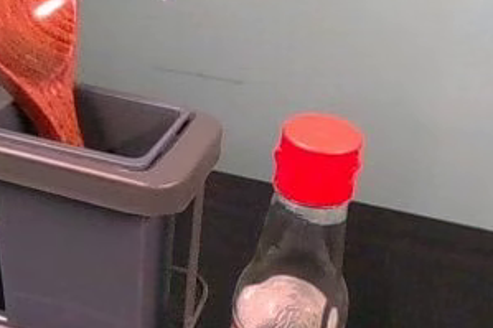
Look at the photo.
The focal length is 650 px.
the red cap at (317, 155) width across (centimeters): 3
